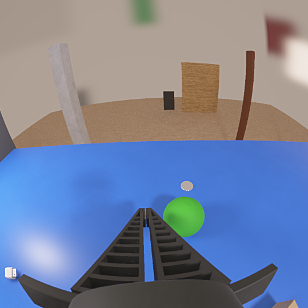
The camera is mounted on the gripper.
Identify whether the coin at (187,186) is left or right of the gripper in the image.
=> Right
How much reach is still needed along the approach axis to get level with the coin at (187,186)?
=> Around 0.097 m
